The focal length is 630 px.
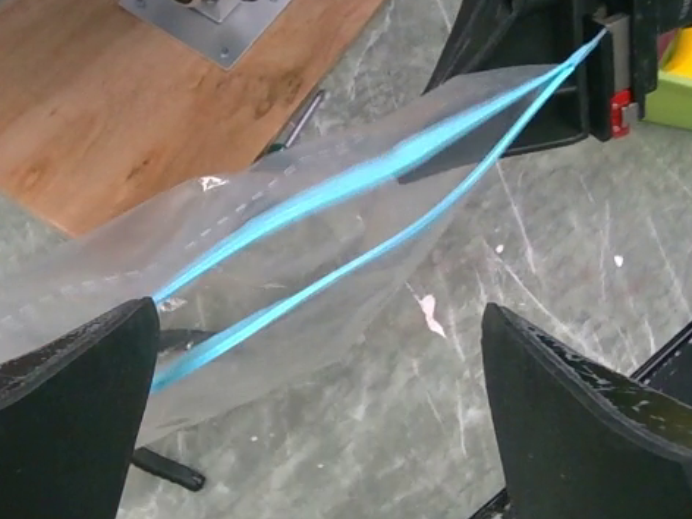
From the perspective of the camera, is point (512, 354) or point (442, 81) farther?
point (442, 81)

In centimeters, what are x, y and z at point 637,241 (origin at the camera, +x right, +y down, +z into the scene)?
(24.4, -1.5, 52.9)

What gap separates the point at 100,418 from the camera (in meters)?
0.118

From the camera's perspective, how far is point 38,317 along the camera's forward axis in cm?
38.5

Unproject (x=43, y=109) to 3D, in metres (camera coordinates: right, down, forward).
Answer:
(-0.208, -0.103, 0.429)

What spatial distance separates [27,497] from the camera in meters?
0.091

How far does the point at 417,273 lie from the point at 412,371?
0.073 m

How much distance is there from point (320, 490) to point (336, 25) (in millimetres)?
363

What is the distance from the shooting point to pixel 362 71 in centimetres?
52.8

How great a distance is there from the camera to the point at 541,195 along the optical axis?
52.3 cm

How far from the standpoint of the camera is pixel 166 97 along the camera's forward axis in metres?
0.456

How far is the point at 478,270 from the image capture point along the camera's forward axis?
18.90 inches

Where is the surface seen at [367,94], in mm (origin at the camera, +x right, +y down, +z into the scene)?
(17, -136, 519)

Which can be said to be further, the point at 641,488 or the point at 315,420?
the point at 315,420

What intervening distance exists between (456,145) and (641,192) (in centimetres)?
36.1

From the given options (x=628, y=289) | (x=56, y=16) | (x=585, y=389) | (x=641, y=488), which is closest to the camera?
(x=641, y=488)

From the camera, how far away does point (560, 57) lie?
0.246 meters

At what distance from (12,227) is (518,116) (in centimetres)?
32.6

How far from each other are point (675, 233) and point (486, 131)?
368mm

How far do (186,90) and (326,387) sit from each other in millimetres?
238

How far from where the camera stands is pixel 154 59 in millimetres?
466

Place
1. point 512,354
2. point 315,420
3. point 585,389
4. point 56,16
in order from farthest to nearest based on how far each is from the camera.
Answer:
point 56,16, point 315,420, point 512,354, point 585,389

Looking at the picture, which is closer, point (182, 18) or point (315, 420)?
point (315, 420)
